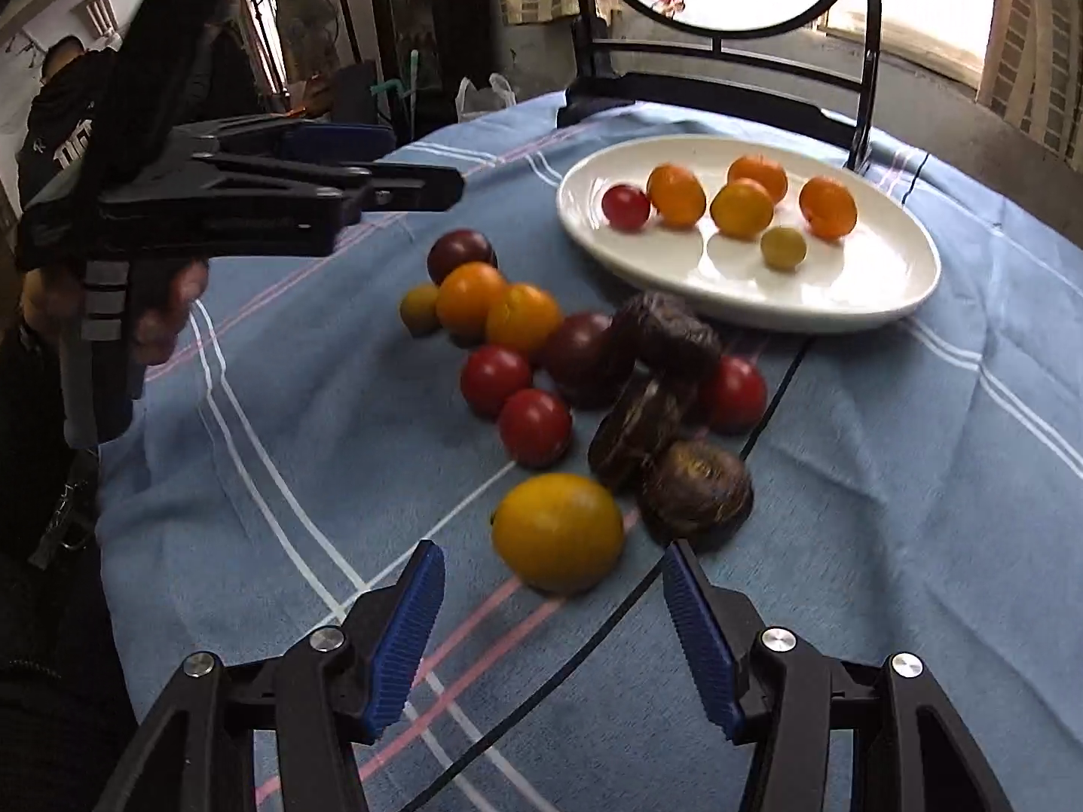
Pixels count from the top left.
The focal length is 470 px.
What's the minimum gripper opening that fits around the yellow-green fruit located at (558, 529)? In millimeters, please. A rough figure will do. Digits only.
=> 39
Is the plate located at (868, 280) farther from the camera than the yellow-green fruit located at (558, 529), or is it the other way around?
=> plate
